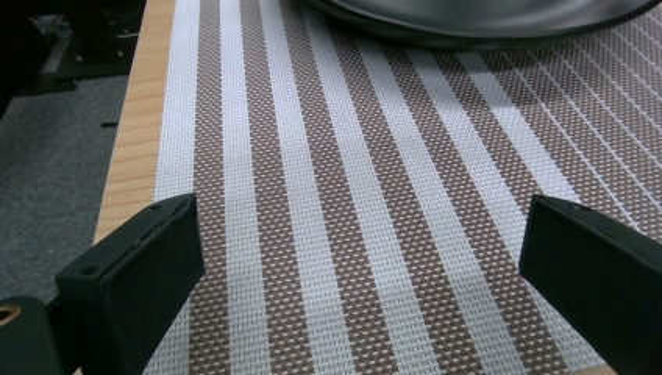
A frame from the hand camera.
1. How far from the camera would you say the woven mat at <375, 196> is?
122 mm.
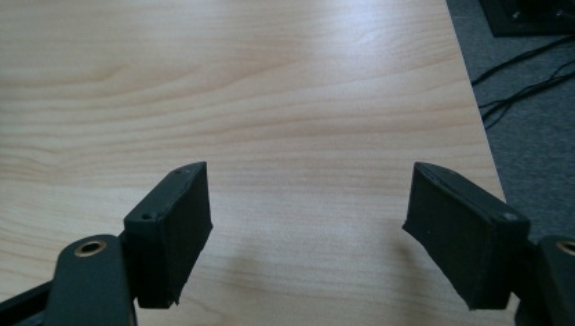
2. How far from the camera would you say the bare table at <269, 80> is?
166 mm.
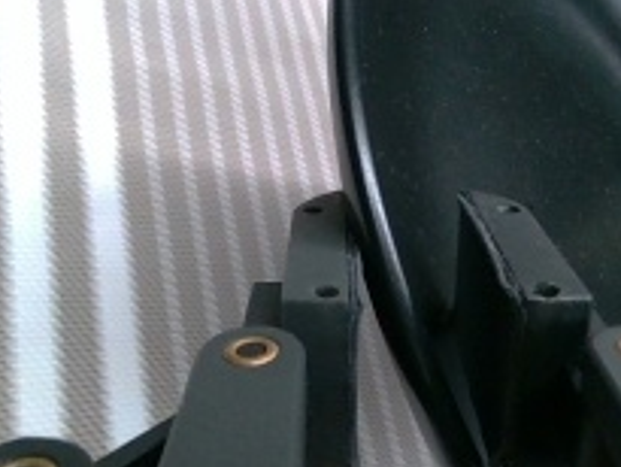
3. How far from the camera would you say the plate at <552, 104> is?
193 mm.
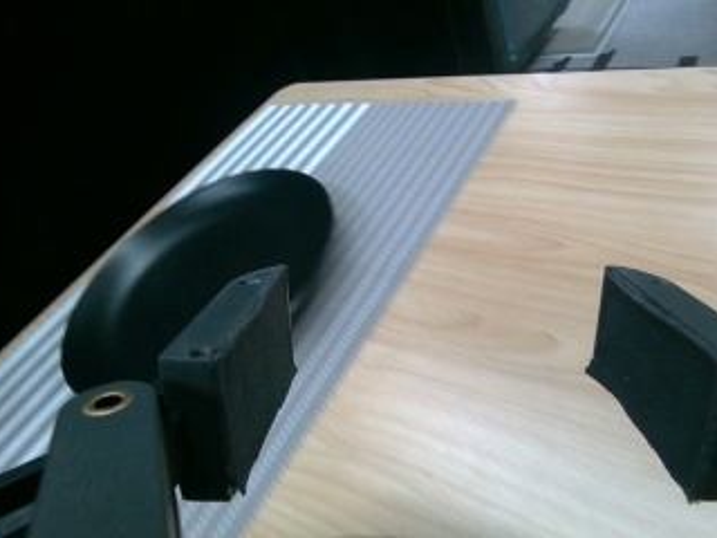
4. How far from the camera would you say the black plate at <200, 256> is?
402 mm.
